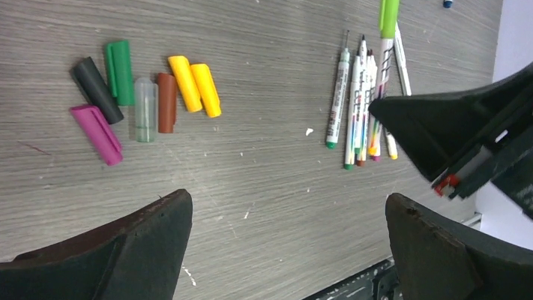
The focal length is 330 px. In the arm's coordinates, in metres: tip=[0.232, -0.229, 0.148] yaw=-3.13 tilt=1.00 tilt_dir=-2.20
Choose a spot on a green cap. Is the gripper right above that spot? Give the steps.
Green cap: at (117, 49)
Spot straight below the gripper: (171, 165)
Error right in the image ≈ -0.036 m
Error up in the image ≈ 0.078 m
Image right, in the arm's axes = (cos(yaw), sin(yaw)) = (cos(-3.13), sin(-3.13)) = (-1.000, -0.012)
Image up, in the arm's axes = (-sin(yaw), cos(yaw)) = (0.012, -1.000)
Move = error right * image right + error up * image up = -0.036 * (-1.000, -0.012) + 0.078 * (0.012, -1.000) = (0.037, -0.078) m
Goal = tip + move = (0.232, -0.229) + (0.037, -0.078) = (0.269, -0.307) m
Distance to move = sqrt(0.037^2 + (-0.078)^2) = 0.086 m
Lined up (within 0.02 m)? 0.086 >= 0.02, so no
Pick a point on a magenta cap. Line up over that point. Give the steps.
Magenta cap: at (86, 113)
Spot straight below the gripper: (171, 165)
Error right in the image ≈ -0.056 m
Error up in the image ≈ 0.039 m
Image right, in the arm's axes = (cos(yaw), sin(yaw)) = (cos(-3.13), sin(-3.13)) = (-1.000, -0.012)
Image up, in the arm's axes = (-sin(yaw), cos(yaw)) = (0.012, -1.000)
Move = error right * image right + error up * image up = -0.056 * (-1.000, -0.012) + 0.039 * (0.012, -1.000) = (0.056, -0.038) m
Goal = tip + move = (0.232, -0.229) + (0.056, -0.038) = (0.288, -0.267) m
Distance to move = sqrt(0.056^2 + (-0.038)^2) = 0.068 m
Lined up before moving (within 0.02 m)? 0.068 >= 0.02, so no
